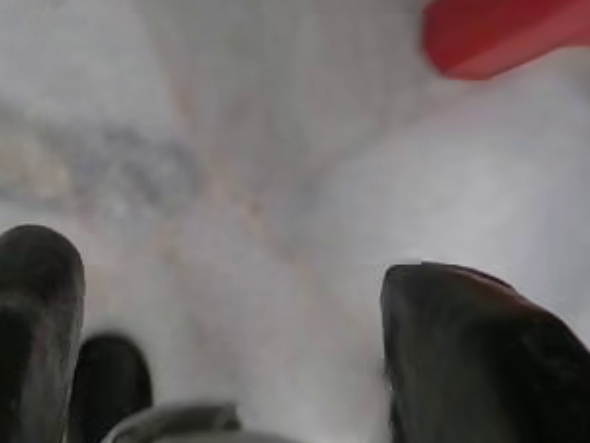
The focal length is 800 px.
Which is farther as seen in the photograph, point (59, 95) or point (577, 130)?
point (577, 130)

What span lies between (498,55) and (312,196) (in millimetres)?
180

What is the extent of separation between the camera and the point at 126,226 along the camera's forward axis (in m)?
0.633

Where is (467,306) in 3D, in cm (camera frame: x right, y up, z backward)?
(1.7, -0.9, -8.5)

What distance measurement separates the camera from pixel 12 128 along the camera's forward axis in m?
0.613

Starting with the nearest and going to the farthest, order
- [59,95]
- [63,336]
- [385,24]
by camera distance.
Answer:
[63,336], [59,95], [385,24]

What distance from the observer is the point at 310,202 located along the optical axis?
2.206 feet

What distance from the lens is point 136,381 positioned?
2.024 feet

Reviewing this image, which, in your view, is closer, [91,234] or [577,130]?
[91,234]

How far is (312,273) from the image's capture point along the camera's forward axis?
2.202 feet

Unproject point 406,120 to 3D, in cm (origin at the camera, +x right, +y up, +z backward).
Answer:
(9.2, 8.4, -69.6)

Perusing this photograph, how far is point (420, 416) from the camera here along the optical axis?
3.64 inches

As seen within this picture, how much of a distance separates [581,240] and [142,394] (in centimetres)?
40.2

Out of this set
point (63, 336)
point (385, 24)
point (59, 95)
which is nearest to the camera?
point (63, 336)

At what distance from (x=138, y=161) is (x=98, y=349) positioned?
0.154 m

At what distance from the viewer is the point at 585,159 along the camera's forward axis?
29.09 inches

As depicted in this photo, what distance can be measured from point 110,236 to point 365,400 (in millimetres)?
252

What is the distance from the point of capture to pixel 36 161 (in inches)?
24.27

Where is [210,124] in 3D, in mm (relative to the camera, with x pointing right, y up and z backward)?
(-70, 79, -653)

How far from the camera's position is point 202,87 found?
652 mm

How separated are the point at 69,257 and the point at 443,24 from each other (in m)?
0.616

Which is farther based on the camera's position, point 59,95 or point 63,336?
point 59,95

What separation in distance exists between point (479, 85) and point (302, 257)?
0.702 ft
